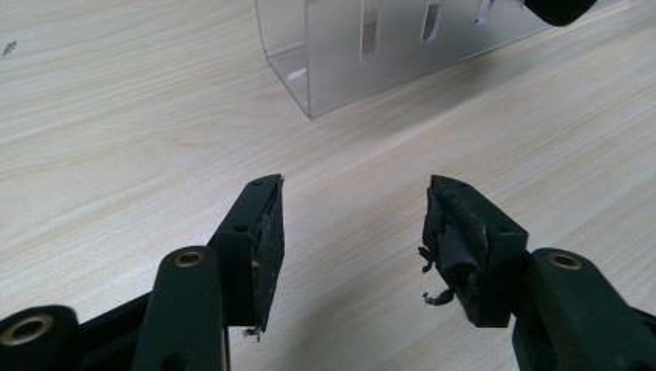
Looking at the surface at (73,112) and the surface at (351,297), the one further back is the surface at (73,112).
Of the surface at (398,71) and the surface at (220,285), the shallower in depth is the surface at (220,285).
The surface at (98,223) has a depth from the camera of 164 mm.
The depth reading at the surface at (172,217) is 167 mm.
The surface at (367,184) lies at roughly 181 mm from the camera.
